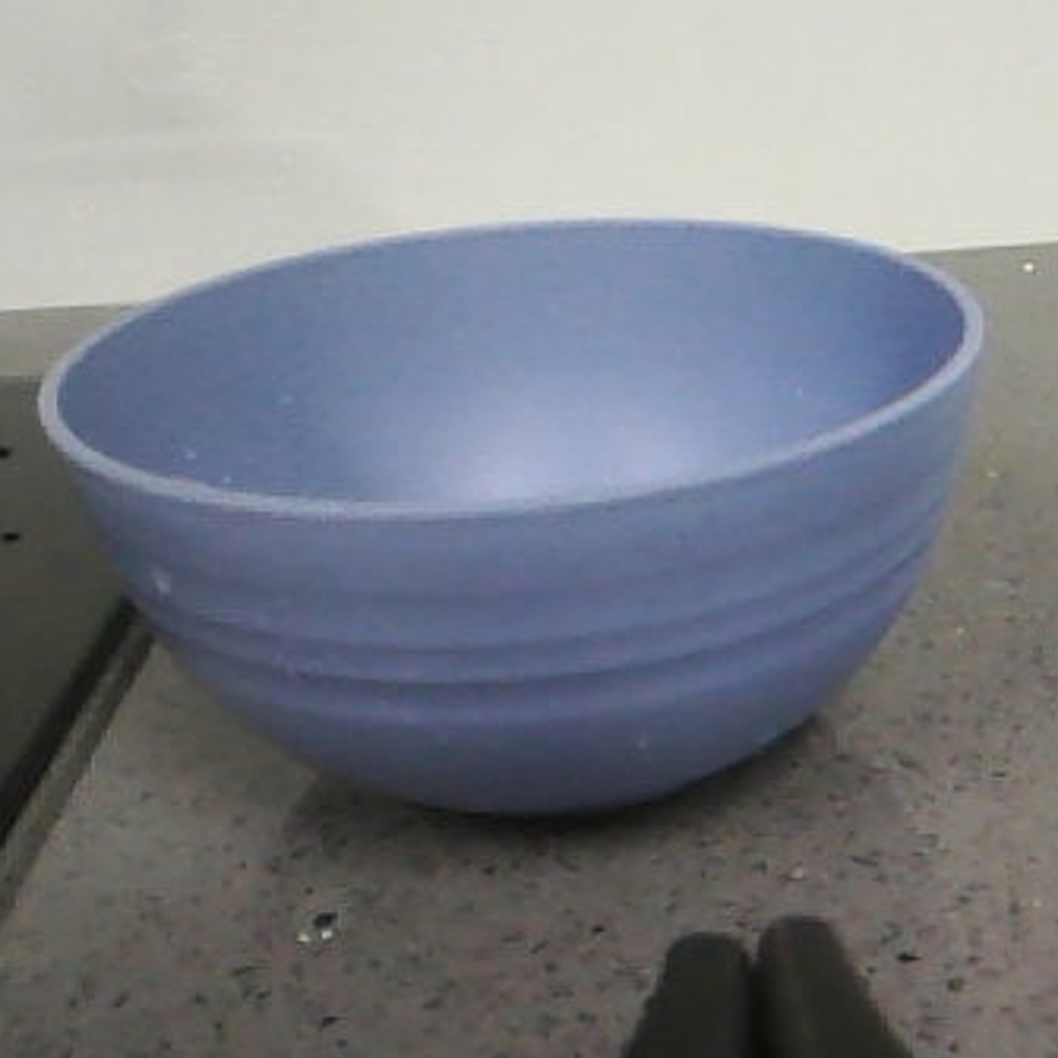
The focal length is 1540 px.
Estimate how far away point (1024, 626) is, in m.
0.311
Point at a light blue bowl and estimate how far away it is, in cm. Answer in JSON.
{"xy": [522, 519], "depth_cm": 19.2}
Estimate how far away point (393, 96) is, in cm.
54.6
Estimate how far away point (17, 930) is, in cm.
24.0
